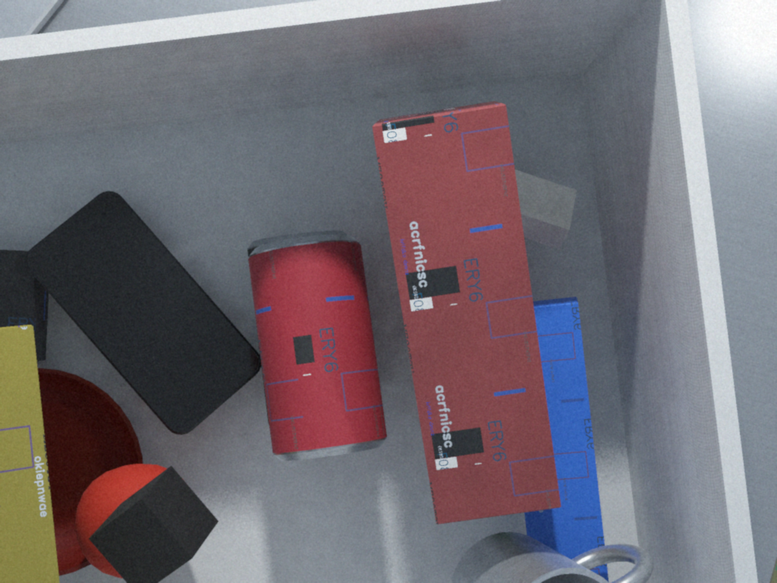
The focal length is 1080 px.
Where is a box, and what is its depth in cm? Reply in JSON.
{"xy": [468, 310], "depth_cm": 55.0}
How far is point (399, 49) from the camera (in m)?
0.59
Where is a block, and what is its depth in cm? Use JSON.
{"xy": [155, 530], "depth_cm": 58.1}
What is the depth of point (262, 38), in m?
0.53
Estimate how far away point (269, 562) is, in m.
0.73
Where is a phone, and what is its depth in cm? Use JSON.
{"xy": [143, 312], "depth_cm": 69.7}
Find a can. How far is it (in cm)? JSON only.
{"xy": [316, 347], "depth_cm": 59.2}
